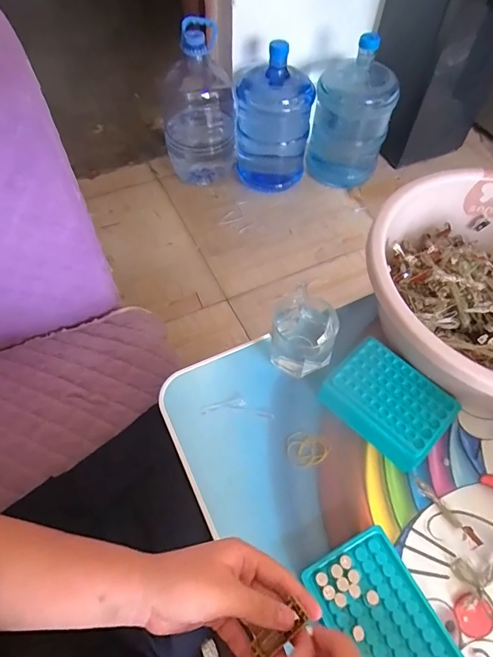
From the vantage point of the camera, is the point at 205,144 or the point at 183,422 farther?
the point at 205,144

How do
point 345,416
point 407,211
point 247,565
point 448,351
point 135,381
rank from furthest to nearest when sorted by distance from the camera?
point 135,381 → point 407,211 → point 345,416 → point 448,351 → point 247,565

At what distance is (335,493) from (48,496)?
0.308 meters

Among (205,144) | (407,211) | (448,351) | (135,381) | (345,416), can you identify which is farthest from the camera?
(205,144)

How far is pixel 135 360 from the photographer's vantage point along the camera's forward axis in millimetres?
631

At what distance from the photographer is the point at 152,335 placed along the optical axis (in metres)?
0.664

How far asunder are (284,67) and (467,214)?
919mm

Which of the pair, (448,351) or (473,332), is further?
(473,332)

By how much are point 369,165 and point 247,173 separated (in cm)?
43.6

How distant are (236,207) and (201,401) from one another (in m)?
1.046

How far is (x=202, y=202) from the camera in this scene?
1.436 metres

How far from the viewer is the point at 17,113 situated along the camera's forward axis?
0.466m

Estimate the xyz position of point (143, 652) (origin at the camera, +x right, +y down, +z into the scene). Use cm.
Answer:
(-9.2, 29.2, 38.0)

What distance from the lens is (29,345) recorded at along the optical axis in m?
0.648

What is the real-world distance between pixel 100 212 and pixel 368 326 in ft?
3.775

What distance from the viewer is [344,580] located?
398 millimetres

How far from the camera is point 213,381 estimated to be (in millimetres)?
521

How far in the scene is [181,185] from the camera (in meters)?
1.540

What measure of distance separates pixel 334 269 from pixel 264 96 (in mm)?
589

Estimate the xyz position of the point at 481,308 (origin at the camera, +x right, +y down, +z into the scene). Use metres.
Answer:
(0.274, -0.023, 0.492)

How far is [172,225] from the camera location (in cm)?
143.8

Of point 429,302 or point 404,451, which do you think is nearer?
point 404,451

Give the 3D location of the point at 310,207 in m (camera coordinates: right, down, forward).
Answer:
(0.226, -0.427, 1.485)
